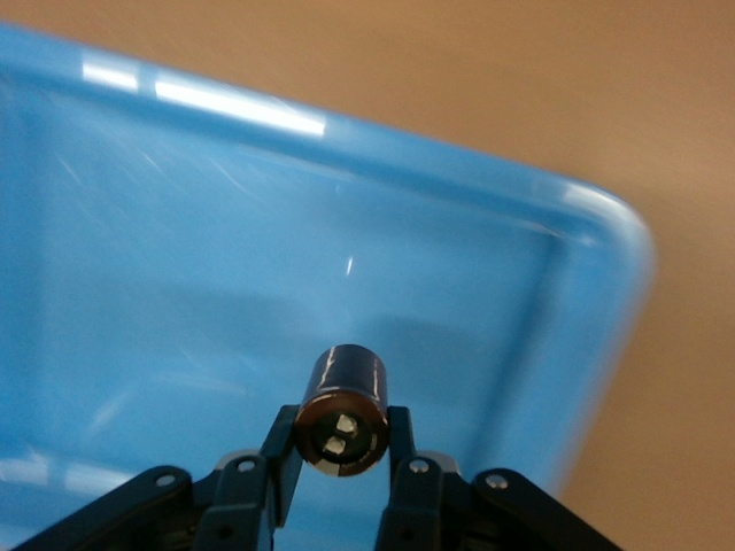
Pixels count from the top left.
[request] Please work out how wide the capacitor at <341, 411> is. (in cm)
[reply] 2.8 centimetres.
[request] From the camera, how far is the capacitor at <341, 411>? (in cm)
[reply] 14.2 centimetres.
